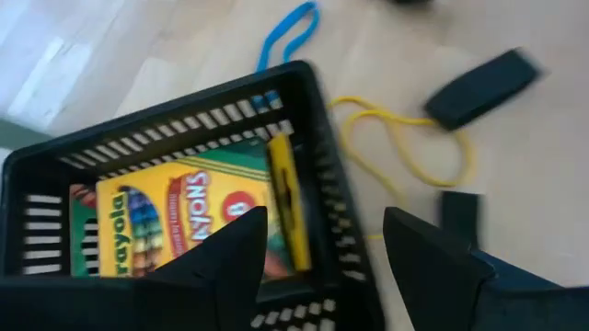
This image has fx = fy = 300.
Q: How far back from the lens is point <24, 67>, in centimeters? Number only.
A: 23.6
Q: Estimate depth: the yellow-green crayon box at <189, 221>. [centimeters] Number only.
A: 15.0
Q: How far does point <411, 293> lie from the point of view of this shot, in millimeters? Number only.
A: 85
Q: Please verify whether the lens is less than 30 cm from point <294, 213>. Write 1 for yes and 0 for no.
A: 1
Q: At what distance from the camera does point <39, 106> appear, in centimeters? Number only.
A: 22.2
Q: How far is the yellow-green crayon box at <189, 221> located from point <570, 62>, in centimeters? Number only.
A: 22.1
